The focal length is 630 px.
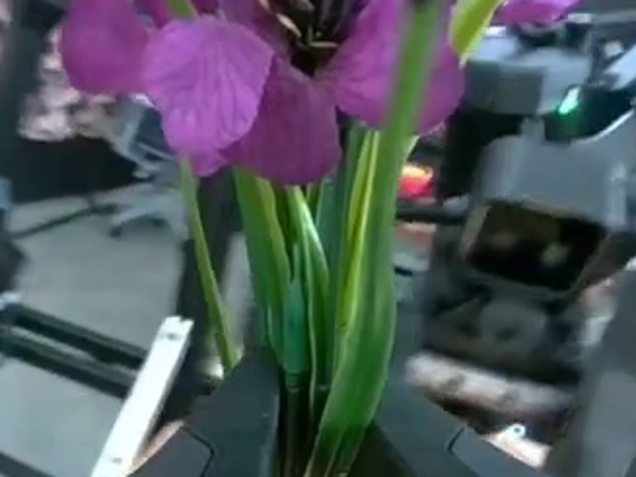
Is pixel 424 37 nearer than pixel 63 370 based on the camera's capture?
Yes

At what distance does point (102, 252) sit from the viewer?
10.518 feet

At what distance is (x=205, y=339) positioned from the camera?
0.583m

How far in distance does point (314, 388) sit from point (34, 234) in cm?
346.6

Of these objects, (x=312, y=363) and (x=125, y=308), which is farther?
(x=125, y=308)

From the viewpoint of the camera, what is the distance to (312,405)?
9.2 centimetres

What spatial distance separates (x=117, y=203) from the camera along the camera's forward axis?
12.555ft

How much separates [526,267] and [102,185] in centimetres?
392.8

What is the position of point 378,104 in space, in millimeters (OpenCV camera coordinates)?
(7, -17, 81)

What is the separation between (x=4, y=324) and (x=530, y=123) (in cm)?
58.7

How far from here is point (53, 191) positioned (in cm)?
363.0

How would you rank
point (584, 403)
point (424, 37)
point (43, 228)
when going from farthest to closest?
point (43, 228), point (584, 403), point (424, 37)

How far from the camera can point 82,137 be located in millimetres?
3661

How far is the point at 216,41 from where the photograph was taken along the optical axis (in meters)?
0.078

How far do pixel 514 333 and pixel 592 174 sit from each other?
6.2 cm

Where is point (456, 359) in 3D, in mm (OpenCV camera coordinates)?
(51, 45, 240)

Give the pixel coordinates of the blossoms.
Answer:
(261, 45)

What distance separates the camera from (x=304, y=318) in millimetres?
93
